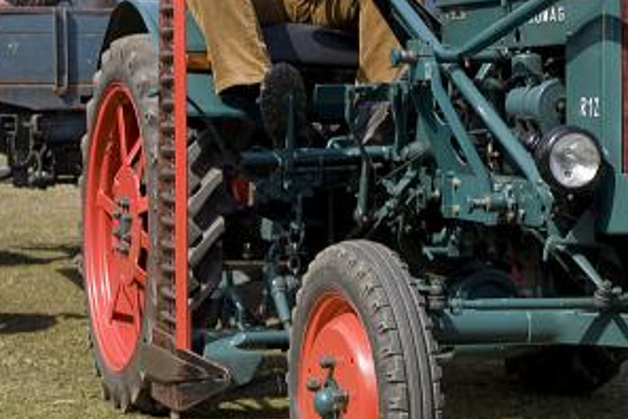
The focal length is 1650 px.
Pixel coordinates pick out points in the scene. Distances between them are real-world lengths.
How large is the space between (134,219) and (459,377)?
1498mm

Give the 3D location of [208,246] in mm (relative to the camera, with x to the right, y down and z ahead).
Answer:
(-317, 111, 4990)

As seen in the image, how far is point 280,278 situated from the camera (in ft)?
16.3

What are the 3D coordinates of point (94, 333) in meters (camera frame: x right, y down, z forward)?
(-0.77, 0.43, 5.86)

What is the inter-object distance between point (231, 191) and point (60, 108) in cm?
268

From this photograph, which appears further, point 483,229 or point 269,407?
point 269,407

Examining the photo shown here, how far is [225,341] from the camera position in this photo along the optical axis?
15.4 ft

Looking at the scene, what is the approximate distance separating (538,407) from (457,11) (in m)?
1.67

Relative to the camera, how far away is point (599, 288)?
393 cm

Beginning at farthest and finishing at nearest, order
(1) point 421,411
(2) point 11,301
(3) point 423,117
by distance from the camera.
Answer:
(2) point 11,301 > (3) point 423,117 > (1) point 421,411

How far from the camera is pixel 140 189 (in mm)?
5494

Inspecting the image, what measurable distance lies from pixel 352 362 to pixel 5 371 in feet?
8.86

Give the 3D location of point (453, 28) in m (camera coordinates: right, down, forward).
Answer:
(0.40, -0.52, 4.75)

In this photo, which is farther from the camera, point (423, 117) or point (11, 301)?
point (11, 301)

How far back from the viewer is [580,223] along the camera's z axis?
158 inches

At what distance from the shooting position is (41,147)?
803 cm

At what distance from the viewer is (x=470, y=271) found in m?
4.73

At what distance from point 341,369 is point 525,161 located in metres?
0.68

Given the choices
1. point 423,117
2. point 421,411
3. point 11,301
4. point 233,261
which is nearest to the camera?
point 421,411

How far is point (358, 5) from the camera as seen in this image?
5125 millimetres

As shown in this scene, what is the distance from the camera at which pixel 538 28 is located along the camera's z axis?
13.9ft

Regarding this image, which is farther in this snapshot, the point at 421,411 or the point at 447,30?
the point at 447,30

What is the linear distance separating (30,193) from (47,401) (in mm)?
8422
